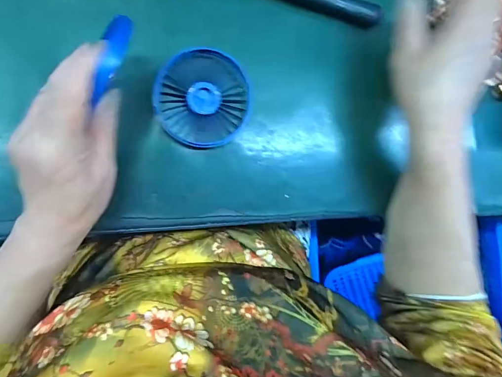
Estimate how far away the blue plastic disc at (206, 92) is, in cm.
31.4
